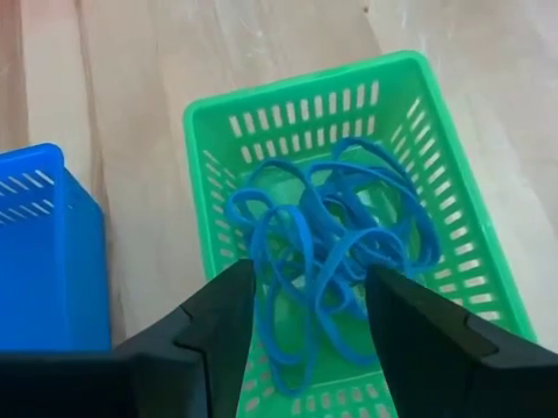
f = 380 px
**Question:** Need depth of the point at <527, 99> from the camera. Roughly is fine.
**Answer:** around 0.22m

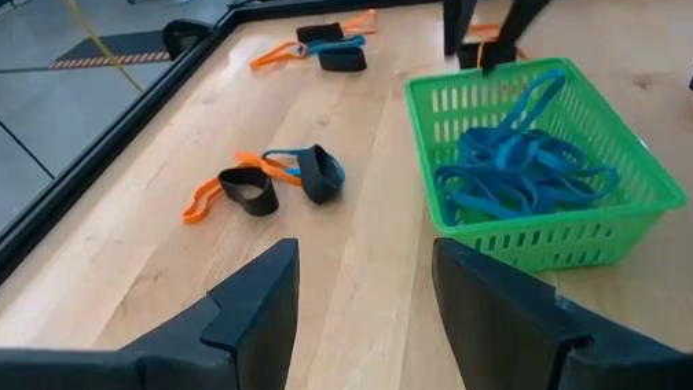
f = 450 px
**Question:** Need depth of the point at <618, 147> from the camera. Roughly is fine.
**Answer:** around 0.25m

